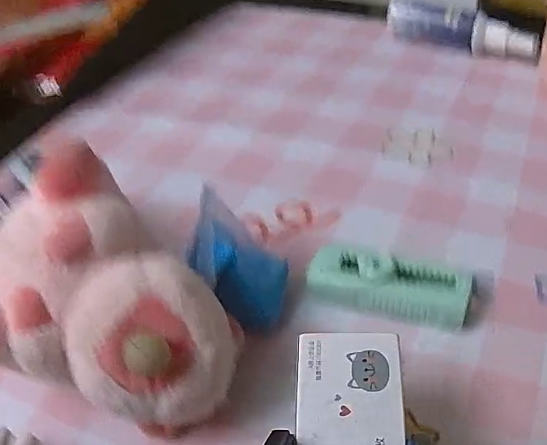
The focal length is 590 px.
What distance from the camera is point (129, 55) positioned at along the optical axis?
459mm

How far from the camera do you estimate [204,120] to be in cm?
38.8

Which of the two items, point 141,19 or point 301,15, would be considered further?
point 301,15

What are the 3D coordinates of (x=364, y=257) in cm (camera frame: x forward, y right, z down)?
(24.9, 3.8, 1.5)

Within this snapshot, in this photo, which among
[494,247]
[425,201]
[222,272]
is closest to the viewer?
[222,272]

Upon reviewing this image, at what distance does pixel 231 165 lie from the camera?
0.342 metres

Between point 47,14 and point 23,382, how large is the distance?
29.3 centimetres

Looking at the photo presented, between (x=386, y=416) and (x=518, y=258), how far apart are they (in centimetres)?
15.7

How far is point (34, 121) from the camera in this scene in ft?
1.300

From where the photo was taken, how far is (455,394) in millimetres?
213

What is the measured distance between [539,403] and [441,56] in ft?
1.016

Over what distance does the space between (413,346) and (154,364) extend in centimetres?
10.9

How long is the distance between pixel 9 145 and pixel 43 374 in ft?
0.802

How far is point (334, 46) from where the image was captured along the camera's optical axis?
464 mm

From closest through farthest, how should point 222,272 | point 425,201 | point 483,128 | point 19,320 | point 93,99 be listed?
1. point 19,320
2. point 222,272
3. point 425,201
4. point 483,128
5. point 93,99

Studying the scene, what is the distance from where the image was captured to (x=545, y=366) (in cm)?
21.8

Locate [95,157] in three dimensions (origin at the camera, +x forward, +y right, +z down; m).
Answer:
(0.206, -0.064, -0.024)

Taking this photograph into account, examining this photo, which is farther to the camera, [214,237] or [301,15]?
[301,15]

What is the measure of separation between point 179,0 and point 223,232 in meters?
0.336

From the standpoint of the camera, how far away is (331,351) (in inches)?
6.21

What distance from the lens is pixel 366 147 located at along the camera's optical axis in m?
0.346

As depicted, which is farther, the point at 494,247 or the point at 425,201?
the point at 425,201

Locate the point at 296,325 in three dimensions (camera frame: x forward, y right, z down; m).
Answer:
(0.247, 0.009, 0.043)
